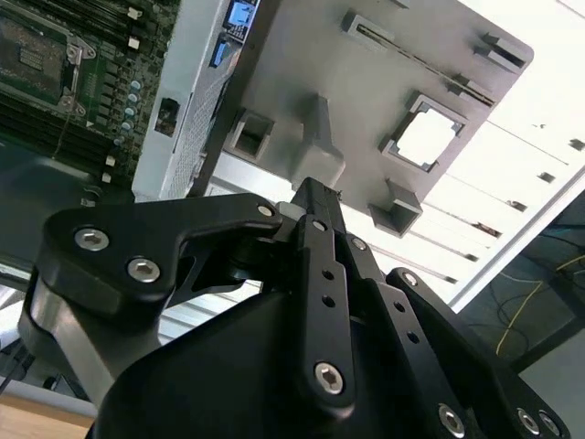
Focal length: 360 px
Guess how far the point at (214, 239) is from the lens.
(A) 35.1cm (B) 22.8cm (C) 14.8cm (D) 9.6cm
D
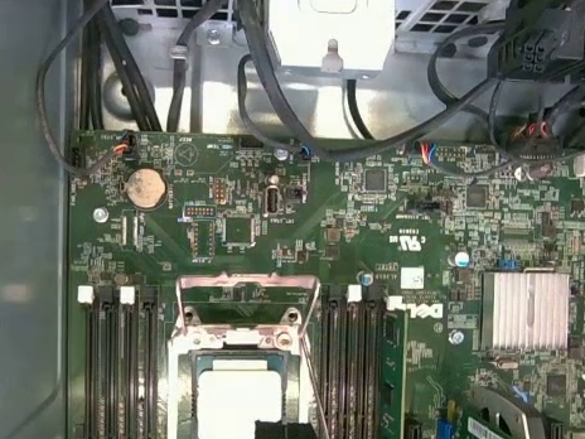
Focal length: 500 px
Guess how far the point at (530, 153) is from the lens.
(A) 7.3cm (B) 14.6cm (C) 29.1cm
C
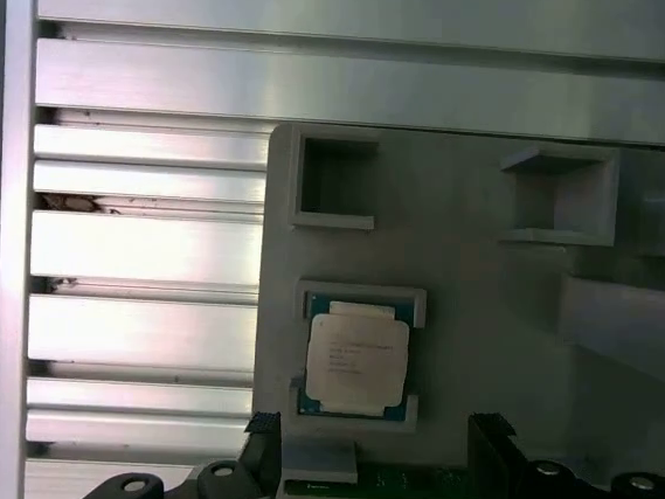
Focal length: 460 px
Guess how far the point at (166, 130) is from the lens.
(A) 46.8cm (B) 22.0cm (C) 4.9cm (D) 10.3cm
B
